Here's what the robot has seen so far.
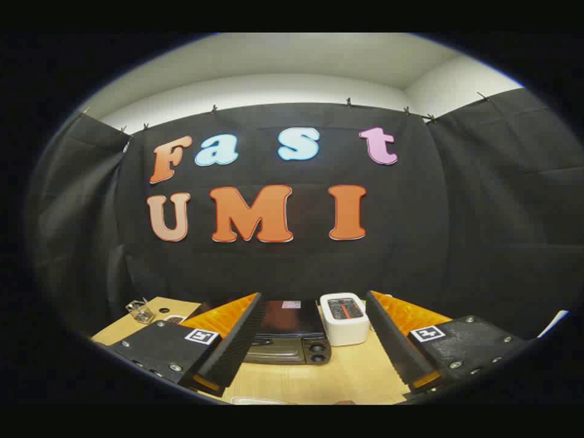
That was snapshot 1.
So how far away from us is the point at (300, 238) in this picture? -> Somewhere near 83.9 centimetres.
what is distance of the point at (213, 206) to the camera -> The point at (213, 206) sits about 86.1 centimetres away.
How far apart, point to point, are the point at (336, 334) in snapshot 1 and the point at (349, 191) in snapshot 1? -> 63.9 centimetres
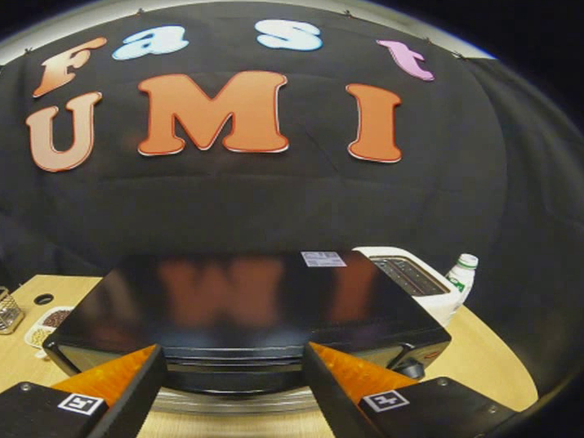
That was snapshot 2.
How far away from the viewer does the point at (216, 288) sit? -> Close to 24.9 centimetres.
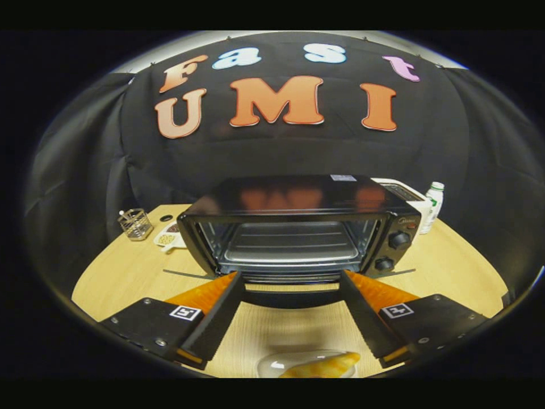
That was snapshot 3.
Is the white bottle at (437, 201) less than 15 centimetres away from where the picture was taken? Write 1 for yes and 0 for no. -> 0
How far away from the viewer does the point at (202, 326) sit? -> The point at (202, 326) sits about 6.6 centimetres away.
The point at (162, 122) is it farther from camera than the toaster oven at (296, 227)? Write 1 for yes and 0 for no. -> 1
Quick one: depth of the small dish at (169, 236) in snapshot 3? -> Roughly 52.6 centimetres from the viewpoint.
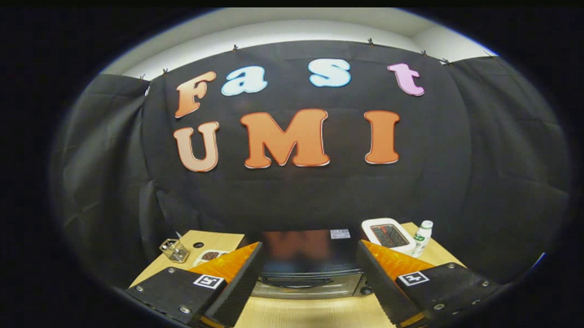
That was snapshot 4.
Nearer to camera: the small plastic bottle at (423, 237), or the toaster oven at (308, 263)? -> Should be the toaster oven.
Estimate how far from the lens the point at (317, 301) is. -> 35.5 centimetres, roughly.
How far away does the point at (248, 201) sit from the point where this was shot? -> It's about 87.5 centimetres away.
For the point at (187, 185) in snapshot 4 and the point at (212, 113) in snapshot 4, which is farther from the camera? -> The point at (187, 185) in snapshot 4.
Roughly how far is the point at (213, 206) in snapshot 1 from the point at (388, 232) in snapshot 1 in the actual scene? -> Looks like 80.4 centimetres.
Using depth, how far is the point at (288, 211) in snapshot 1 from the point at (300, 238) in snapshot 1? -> Looks like 14.3 centimetres.
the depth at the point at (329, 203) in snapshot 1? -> Approximately 83.4 centimetres.
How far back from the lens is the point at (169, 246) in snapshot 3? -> Roughly 46.4 centimetres.
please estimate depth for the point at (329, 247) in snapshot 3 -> It's roughly 33.7 centimetres from the lens.
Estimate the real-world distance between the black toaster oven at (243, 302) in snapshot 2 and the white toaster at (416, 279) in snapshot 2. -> ~32.8 centimetres
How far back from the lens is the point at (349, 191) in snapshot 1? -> Approximately 82.6 centimetres.
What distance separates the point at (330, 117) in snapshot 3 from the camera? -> The point at (330, 117) in snapshot 3 sits about 67.0 centimetres away.
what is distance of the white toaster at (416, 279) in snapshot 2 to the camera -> Roughly 42.0 centimetres from the viewpoint.
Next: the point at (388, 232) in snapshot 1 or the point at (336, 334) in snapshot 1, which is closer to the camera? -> Closer: the point at (336, 334) in snapshot 1
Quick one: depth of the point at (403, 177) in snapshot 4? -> Roughly 75.7 centimetres.
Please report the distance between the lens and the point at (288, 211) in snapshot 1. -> The camera is 84.3 centimetres from the point at (288, 211) in snapshot 1.
